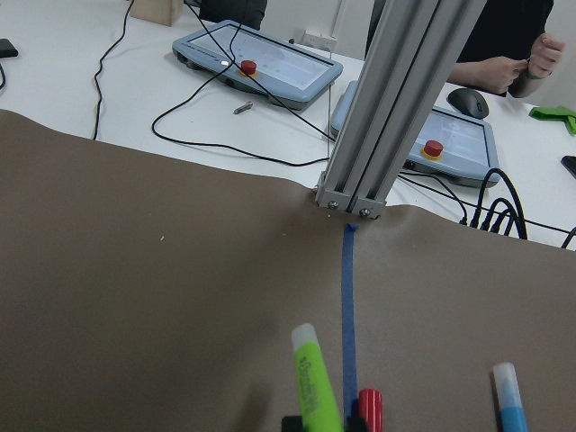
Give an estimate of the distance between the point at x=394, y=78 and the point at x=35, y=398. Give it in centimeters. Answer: 32.5
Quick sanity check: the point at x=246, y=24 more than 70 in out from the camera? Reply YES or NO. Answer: NO
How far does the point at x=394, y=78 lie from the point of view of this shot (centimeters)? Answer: 32.4
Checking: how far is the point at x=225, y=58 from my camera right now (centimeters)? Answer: 80.6
